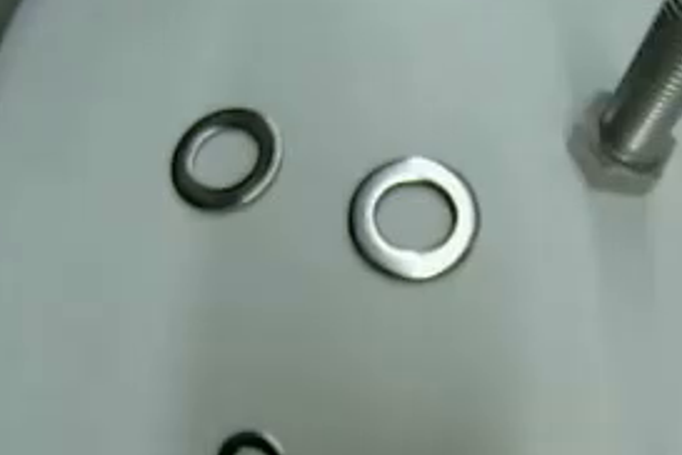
In image coordinates where x increases rightward, what sign, positive or negative, does the horizontal displacement from the small washer at pixel (408, 263) to the large bolt at pixel (623, 138) have?
A. negative
B. positive
Answer: B
Sweeping the small washer at pixel (408, 263) farther from the large bolt at pixel (623, 138): fingers go on which side of the small washer at pixel (408, 263), right or left, in the camera view?
A. left
B. right
Answer: B
Cropping slivers off the image's lower edge, which object is lost sooner, the large bolt at pixel (623, 138) or the small washer at pixel (408, 263)?
A. the large bolt
B. the small washer
Answer: B
